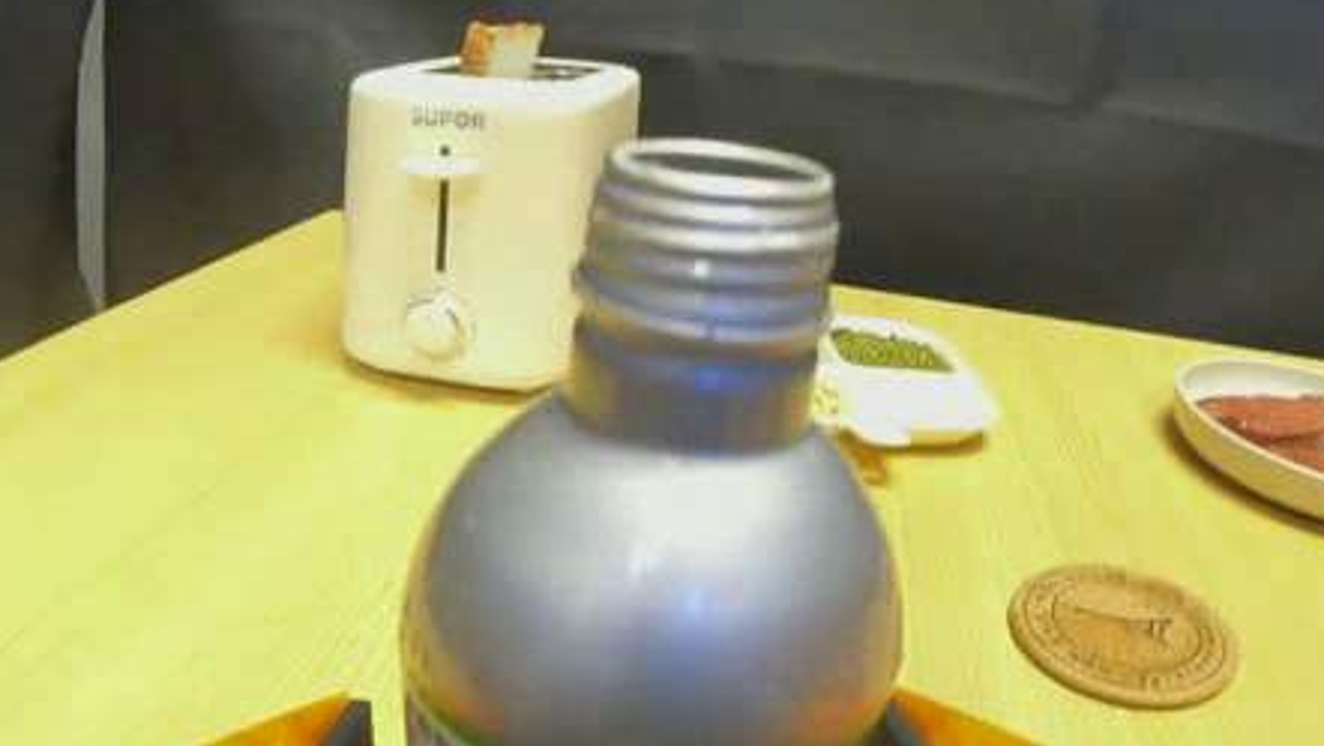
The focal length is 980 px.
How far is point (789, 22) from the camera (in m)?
0.709
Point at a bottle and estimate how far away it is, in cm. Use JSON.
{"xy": [660, 612], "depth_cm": 9.2}
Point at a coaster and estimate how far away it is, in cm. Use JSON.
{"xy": [1124, 633], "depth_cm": 30.0}
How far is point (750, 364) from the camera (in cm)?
9.4
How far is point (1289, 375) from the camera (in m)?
0.514
